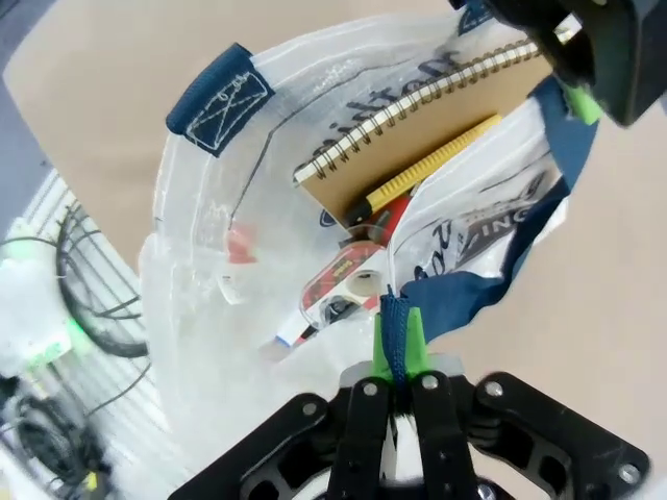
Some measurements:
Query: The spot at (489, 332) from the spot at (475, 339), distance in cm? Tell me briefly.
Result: Just about 1.6 centimeters.
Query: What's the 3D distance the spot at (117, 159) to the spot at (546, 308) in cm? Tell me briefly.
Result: About 46.8 centimeters, straight-line.
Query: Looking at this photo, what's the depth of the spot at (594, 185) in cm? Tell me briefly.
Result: I'd say 34.2 centimeters.
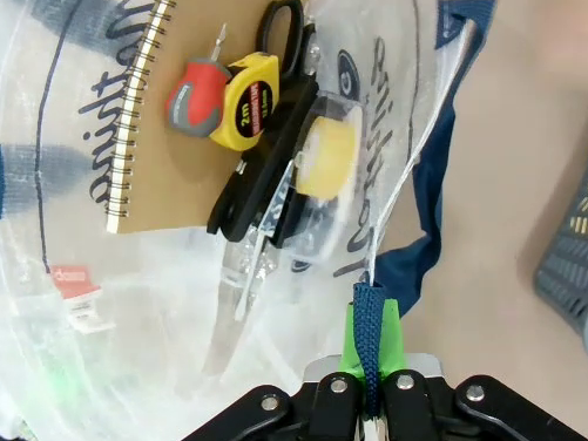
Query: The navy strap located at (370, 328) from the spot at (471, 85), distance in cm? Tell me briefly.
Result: Just about 28.3 centimeters.
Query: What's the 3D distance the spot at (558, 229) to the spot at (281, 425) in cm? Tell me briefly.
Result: About 31.4 centimeters, straight-line.
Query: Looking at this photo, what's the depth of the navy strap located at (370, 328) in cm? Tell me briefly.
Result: I'd say 12.4 centimeters.
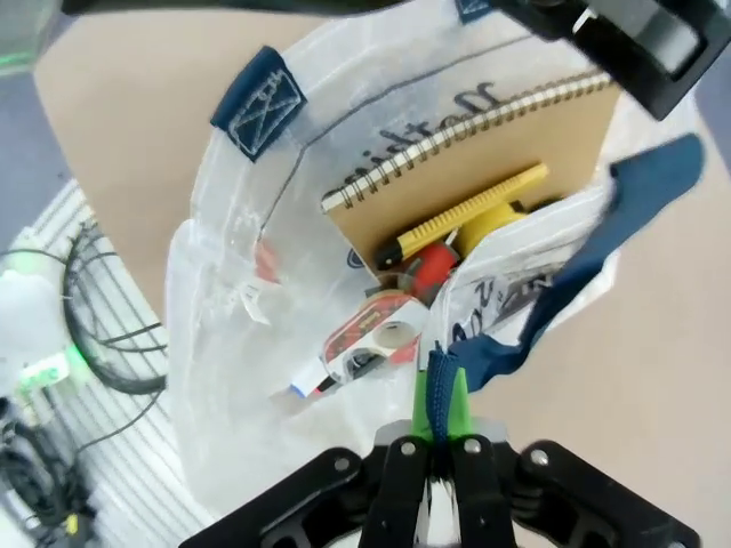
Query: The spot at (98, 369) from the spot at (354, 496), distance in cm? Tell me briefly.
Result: Just about 49.0 centimeters.
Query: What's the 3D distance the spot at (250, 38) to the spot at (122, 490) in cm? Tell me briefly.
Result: About 57.2 centimeters, straight-line.
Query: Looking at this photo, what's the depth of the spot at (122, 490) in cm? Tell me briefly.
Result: I'd say 45.8 centimeters.
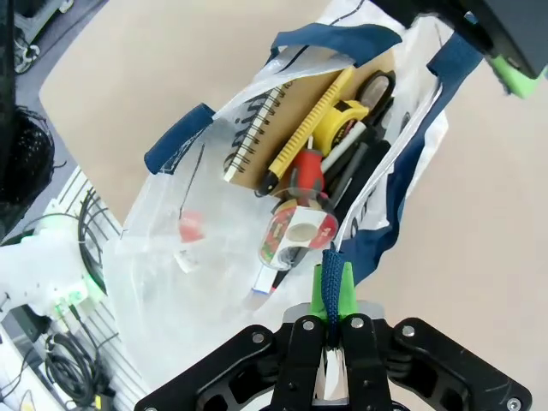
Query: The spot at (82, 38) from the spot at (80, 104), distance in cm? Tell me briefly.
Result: Just about 14.3 centimeters.
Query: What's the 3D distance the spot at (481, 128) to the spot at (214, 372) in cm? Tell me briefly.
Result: About 42.4 centimeters, straight-line.
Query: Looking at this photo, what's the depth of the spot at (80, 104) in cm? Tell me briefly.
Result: I'd say 42.1 centimeters.
